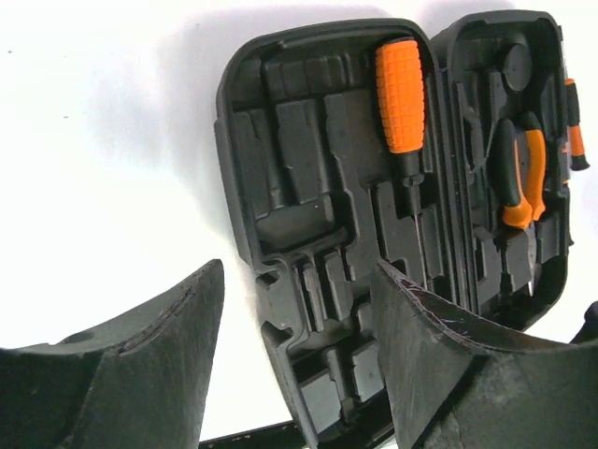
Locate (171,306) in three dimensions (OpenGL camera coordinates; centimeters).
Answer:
(-3.5, -2.2, -9.7)

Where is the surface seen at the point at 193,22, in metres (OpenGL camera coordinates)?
(-0.053, 0.100, -0.178)

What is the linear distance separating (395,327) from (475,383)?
5.0 cm

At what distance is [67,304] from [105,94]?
0.10m

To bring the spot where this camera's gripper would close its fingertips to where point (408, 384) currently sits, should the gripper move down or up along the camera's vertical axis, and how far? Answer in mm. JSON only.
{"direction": "down", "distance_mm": 25}

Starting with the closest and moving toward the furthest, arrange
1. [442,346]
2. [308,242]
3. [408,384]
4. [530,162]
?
1. [442,346]
2. [408,384]
3. [308,242]
4. [530,162]

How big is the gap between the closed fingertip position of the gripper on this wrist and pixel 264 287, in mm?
38

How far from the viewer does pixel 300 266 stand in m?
0.20

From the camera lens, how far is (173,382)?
0.09 m

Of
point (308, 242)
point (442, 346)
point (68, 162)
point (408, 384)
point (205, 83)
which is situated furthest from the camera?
point (308, 242)

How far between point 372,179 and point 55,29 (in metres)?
0.17

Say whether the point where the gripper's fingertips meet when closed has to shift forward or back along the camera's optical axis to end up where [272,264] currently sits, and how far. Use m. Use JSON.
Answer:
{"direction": "forward", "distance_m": 0.032}

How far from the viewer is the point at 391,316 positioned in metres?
0.11

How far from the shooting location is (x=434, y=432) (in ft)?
0.26

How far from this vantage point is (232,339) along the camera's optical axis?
8.24 inches

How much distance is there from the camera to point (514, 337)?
0.239ft

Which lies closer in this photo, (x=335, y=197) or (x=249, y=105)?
(x=249, y=105)

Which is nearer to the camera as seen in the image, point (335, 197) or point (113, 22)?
point (113, 22)

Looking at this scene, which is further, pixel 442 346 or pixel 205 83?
pixel 205 83

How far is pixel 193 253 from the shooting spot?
0.630 feet

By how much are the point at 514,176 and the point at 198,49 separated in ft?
0.82

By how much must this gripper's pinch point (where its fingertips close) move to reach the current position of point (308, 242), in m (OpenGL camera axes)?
(0.006, 0.009, -0.055)

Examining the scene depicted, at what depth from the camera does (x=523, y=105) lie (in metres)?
0.30

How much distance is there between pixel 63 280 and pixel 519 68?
0.34 metres

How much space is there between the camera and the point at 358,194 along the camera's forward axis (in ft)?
0.69

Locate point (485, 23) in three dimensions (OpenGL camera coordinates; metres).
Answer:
(0.123, 0.134, -0.240)

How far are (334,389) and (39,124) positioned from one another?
206mm
